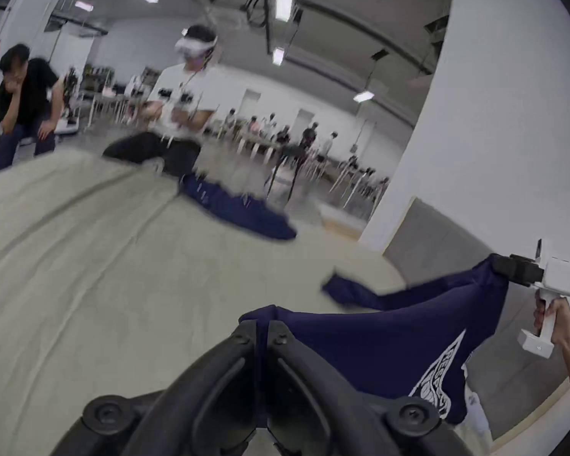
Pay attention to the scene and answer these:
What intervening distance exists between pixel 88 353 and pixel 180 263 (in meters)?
0.30

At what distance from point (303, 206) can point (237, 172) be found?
1293mm

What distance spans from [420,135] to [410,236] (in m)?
0.82

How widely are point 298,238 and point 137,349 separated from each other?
27.99 inches

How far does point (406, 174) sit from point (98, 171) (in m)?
1.78

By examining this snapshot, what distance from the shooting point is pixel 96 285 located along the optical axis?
11.90 inches

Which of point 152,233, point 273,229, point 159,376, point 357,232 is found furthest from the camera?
point 357,232

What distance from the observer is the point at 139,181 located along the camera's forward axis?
0.74 metres

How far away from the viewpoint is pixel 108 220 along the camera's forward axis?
1.534ft

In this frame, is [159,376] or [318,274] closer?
[159,376]

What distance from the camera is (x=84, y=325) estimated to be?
8.95 inches

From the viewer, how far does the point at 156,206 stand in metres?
0.64

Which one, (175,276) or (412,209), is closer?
(175,276)

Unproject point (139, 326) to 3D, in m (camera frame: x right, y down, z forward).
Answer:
(-0.245, 0.169, 0.289)

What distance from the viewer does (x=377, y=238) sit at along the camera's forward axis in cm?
149.1

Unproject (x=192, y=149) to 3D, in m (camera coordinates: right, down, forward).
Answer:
(-0.533, -0.466, 1.149)

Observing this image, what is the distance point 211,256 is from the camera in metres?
0.55

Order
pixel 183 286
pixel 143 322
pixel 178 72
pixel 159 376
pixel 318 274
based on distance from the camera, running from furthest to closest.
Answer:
pixel 178 72
pixel 318 274
pixel 183 286
pixel 143 322
pixel 159 376

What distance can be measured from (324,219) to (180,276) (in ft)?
8.96

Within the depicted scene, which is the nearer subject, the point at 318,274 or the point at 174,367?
the point at 174,367

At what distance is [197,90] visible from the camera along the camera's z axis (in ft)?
3.32

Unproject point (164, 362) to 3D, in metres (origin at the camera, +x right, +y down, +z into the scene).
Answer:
(-0.185, 0.211, 0.261)

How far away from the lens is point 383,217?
1.50m
